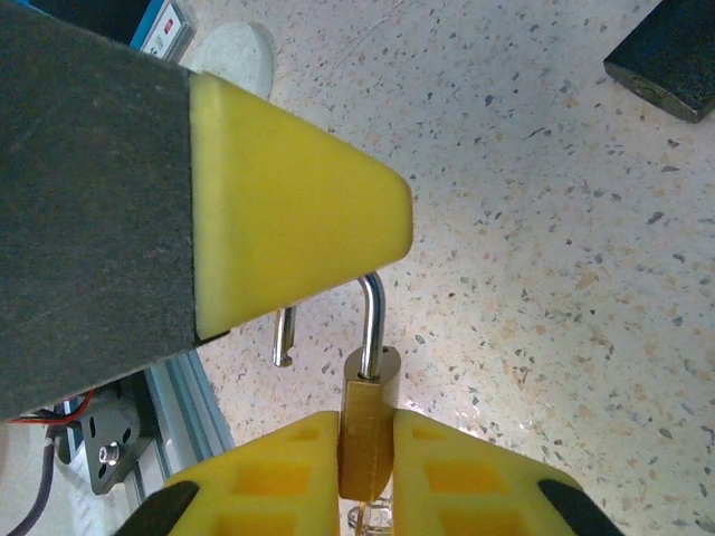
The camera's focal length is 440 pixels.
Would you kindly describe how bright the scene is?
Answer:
Brightly lit
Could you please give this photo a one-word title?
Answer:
Robotics
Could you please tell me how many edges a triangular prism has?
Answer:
Nine edges
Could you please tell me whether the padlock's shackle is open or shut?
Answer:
The padlock's shackle is open.
How far back from the lens is the brass padlock at (369, 386)?
Answer:
8.6 centimeters
